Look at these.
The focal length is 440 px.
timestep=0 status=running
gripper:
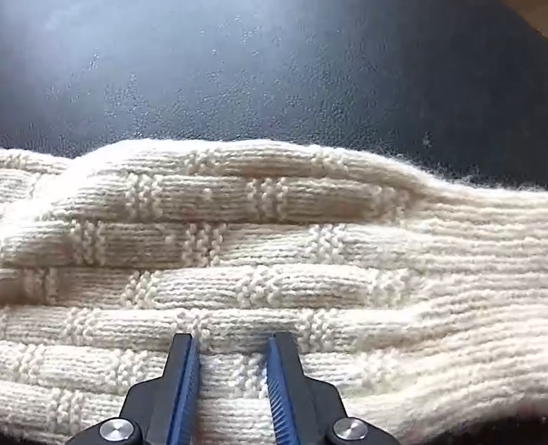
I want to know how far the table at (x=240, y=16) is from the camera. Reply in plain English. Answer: Looks like 19.9 cm.
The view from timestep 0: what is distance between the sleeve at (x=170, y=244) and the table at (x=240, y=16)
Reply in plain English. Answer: Roughly 12.9 cm.
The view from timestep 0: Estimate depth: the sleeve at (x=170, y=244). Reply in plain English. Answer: The sleeve at (x=170, y=244) sits about 13.0 cm away.
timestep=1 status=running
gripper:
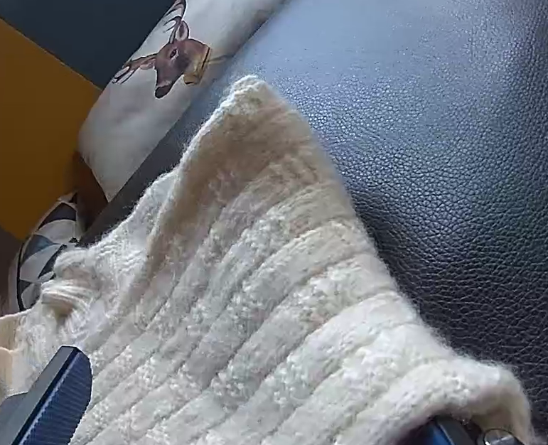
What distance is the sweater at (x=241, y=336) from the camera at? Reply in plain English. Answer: It's about 13.8 cm away.
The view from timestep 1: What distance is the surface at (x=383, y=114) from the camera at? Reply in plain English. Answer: It's roughly 16.7 cm from the lens.
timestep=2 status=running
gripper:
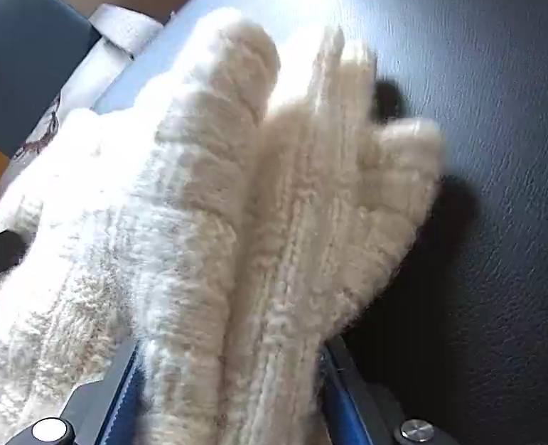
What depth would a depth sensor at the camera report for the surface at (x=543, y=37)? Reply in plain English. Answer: 17.3 cm, roughly.
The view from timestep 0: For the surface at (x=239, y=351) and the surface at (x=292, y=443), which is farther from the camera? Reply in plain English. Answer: I think the surface at (x=239, y=351).
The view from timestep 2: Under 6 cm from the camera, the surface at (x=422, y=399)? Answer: No.
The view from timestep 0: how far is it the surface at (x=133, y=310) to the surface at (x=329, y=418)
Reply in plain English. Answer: Looks like 6.9 cm.
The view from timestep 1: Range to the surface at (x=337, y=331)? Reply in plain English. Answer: Looks like 11.6 cm.
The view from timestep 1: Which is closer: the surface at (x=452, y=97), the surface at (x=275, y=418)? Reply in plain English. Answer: The surface at (x=275, y=418) is closest.
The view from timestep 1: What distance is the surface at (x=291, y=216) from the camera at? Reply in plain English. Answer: Estimated at 14.2 cm.
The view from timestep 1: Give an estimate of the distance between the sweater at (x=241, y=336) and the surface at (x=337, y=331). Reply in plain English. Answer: Approximately 3.6 cm.
